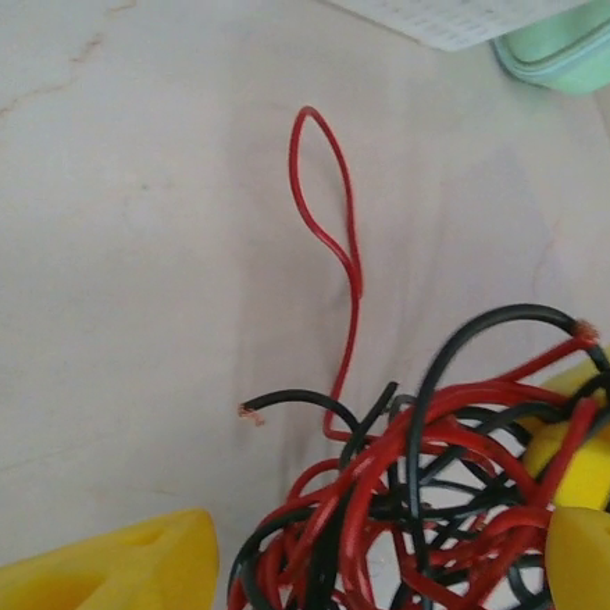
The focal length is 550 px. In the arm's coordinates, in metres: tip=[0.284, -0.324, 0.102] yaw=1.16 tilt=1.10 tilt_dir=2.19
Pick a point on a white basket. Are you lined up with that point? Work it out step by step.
White basket: pixel (442, 24)
Spot straight below the gripper: (287, 543)
Offset right in the image ≈ 0.099 m
Offset up in the image ≈ 0.272 m
Image right, in the arm's axes = (cos(yaw), sin(yaw)) = (cos(1.16), sin(1.16)) = (0.399, 0.917)
Image up, in the arm's axes = (-sin(yaw), cos(yaw)) = (-0.917, 0.399)
Move = offset right × image right + offset up × image up = 0.099 × (0.399, 0.917) + 0.272 × (-0.917, 0.399) = (-0.210, 0.199) m
Goal = tip + move = (0.284, -0.324) + (-0.210, 0.199) = (0.074, -0.125) m
Length of the move = √((-0.210)² + 0.199²) = 0.289 m
Lined up (within 0.02 m)? 0.289 ≥ 0.02, so no
